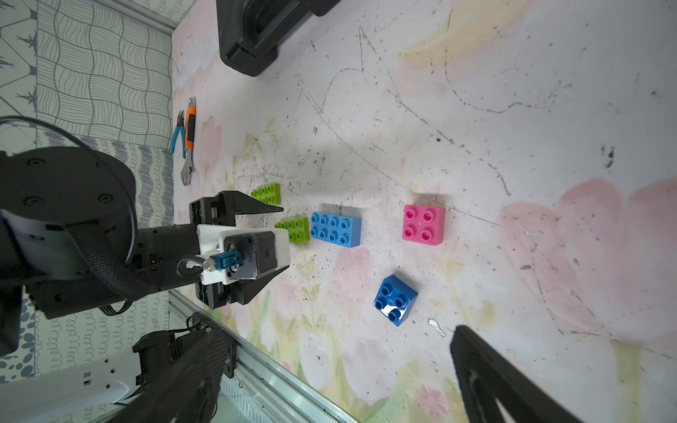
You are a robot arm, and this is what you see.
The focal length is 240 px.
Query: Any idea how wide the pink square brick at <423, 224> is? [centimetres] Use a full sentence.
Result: The width across the pink square brick at <423, 224> works out to 3.6 cm.
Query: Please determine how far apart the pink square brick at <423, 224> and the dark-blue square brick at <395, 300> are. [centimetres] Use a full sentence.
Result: The estimated distance from the dark-blue square brick at <395, 300> to the pink square brick at <423, 224> is 7.4 cm.
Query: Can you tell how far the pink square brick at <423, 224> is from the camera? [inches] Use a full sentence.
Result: The pink square brick at <423, 224> has a depth from the camera of 8.4 in.
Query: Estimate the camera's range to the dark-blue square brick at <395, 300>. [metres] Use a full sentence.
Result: Measured from the camera, the dark-blue square brick at <395, 300> is 0.229 m away.
